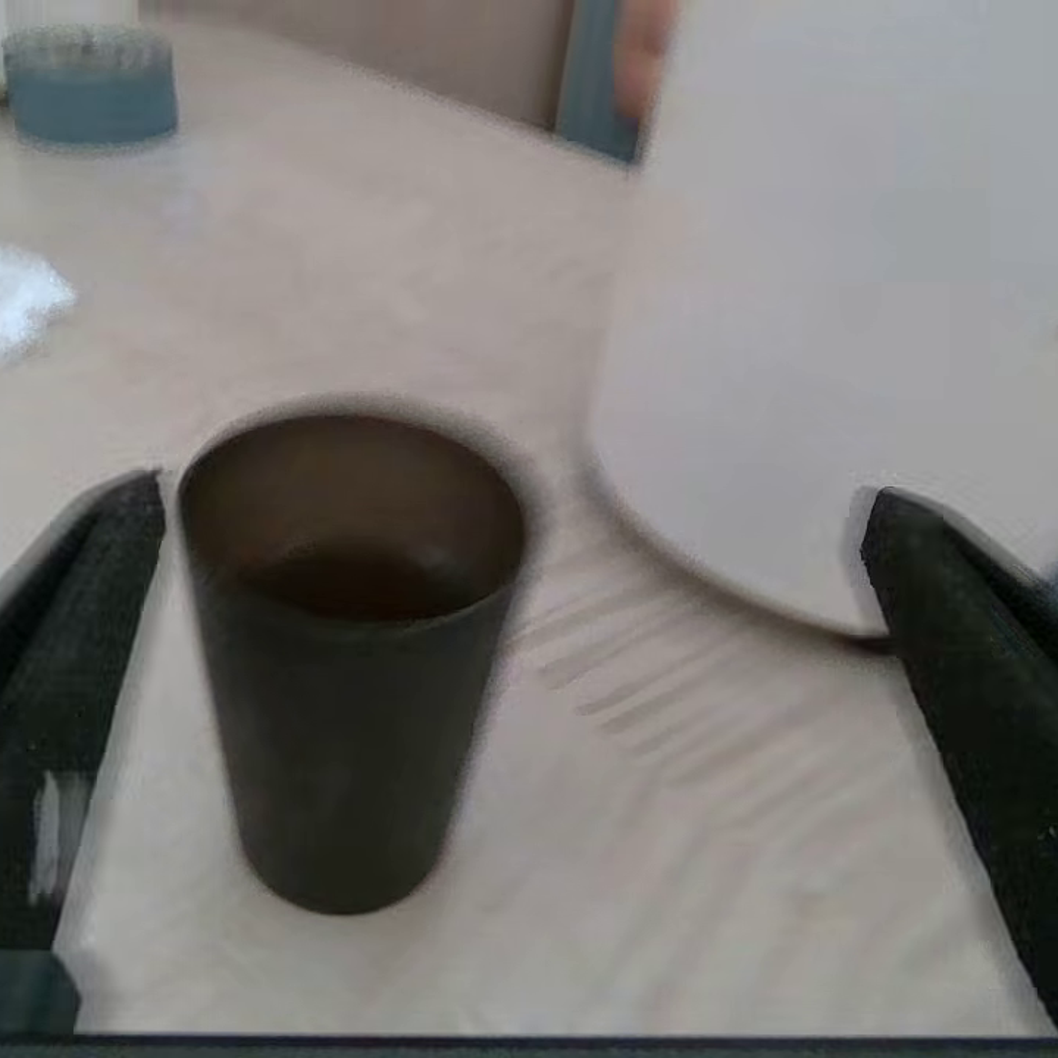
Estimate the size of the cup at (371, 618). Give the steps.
Physical size ≈ 12.6 cm
Edges: (336, 411), (418, 885)
Apparent size = √((418 - 336)² + (885 - 411)²) = 481 px
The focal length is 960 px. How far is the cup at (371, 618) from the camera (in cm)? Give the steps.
Depth = focal length · physical size / apparent size = 960 · 12.6 / 481 = 25.1 cm
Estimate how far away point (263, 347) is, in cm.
50.2
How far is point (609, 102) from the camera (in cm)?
143.5
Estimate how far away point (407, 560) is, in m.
0.248
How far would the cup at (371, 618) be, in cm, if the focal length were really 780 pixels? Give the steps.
Depth = focal length · physical size / apparent size = 780 · 12.6 / 481 = 20.4 cm
